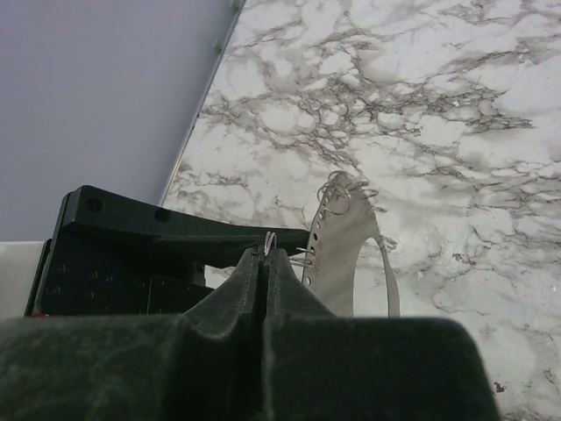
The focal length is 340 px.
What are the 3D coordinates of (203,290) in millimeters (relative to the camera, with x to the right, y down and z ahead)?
(-49, 48, 212)

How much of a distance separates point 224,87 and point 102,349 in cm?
69.4

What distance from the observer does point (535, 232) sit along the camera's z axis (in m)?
0.359

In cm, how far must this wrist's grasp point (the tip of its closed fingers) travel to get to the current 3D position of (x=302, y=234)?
4.0

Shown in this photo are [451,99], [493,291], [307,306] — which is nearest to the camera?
[307,306]

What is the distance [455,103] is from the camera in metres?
0.437

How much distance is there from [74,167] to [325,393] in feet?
2.171

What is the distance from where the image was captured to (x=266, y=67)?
2.049 ft

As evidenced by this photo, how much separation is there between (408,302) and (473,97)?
10.50 inches

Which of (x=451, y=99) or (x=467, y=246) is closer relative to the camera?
(x=467, y=246)

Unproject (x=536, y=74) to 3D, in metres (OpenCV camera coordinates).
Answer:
(0.298, -0.162, 0.398)

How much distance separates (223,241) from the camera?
0.581 ft

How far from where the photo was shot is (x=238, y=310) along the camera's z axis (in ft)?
0.268

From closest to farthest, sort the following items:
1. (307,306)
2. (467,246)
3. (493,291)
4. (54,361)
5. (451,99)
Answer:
(54,361) < (307,306) < (493,291) < (467,246) < (451,99)

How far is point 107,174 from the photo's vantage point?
626 mm

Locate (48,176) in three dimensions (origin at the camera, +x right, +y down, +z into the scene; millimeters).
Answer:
(-380, -59, 551)

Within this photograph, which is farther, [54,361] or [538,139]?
[538,139]

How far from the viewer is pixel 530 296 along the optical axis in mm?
348

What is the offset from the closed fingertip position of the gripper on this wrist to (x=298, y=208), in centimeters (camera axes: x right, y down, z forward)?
(2.9, -2.7, 36.4)

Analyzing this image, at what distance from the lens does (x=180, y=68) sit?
69.3 cm

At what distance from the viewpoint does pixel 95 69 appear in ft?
1.869

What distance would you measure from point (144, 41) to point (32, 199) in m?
0.335

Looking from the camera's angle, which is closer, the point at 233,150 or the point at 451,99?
the point at 451,99

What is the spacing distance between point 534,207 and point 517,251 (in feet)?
0.167

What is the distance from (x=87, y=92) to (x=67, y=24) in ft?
0.326

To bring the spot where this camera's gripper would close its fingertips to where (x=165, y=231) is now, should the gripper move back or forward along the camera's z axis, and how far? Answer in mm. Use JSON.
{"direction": "forward", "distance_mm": 25}

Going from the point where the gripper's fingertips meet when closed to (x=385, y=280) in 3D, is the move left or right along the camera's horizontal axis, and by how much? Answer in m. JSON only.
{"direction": "right", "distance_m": 0.132}
